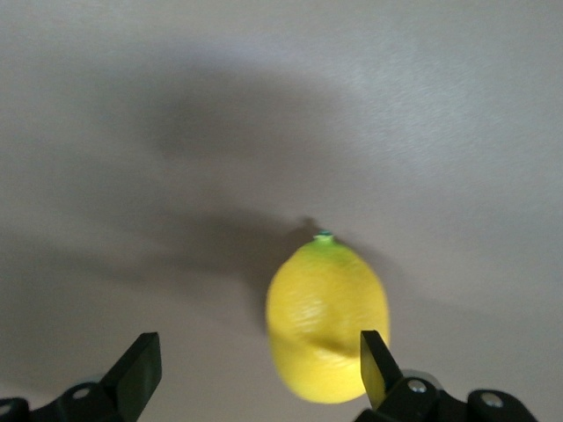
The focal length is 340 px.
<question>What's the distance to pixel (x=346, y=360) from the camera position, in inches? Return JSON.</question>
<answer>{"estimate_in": 5.9}</answer>
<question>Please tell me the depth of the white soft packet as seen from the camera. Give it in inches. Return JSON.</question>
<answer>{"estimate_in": null}</answer>
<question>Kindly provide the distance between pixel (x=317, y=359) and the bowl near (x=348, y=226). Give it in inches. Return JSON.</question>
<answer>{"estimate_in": null}</answer>
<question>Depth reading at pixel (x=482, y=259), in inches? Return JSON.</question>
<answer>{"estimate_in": 7.7}</answer>
